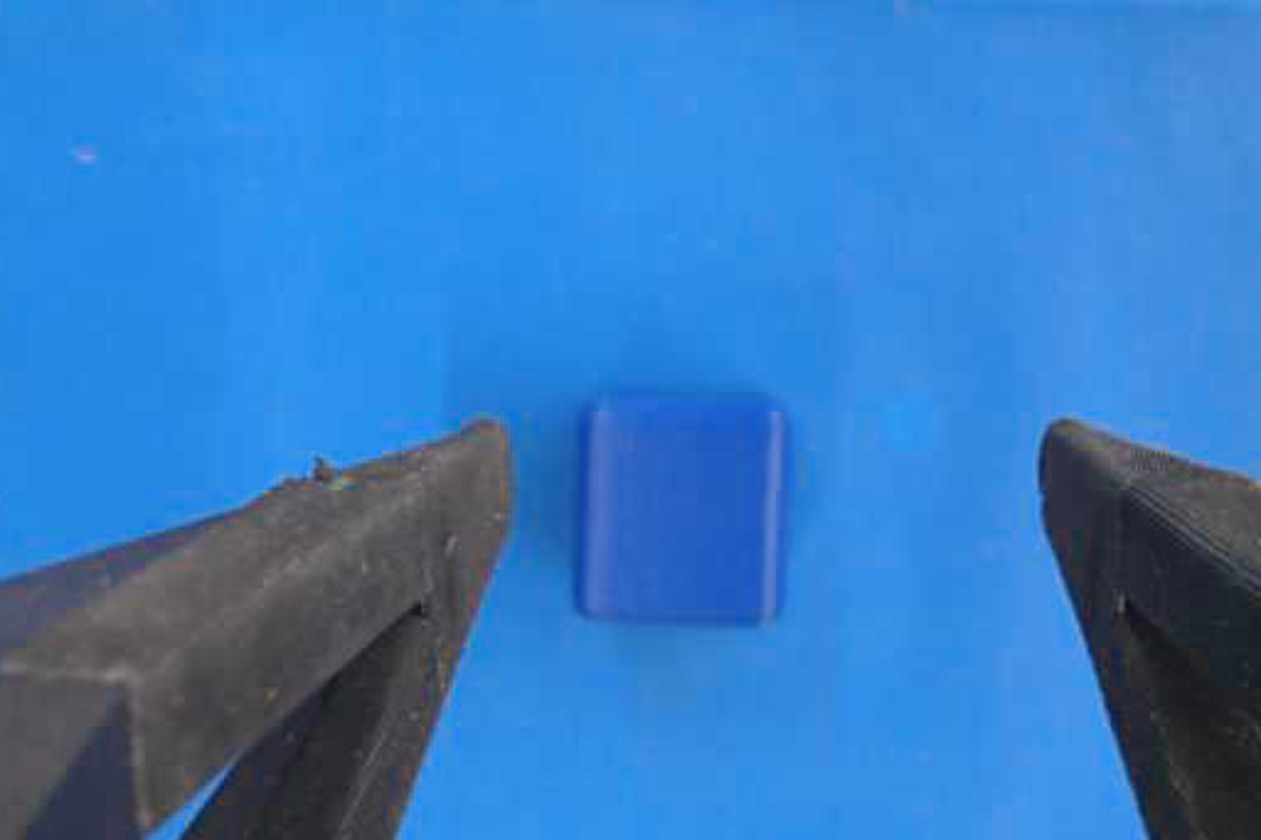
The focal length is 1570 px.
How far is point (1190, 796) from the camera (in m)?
0.128
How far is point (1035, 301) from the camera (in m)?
0.324
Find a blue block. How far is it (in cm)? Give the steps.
Location: (680, 508)
Edge pixels: (677, 622), (684, 393)
Size in pixels = sqrt((684 - 677)^2 + (622 - 393)^2) = 229 px
Physical size ≈ 4.2 cm
Depth = focal length * physical size / size in pixels = 1570 * 4.2 / 229 = 28.8 cm
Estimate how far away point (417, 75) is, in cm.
31.6
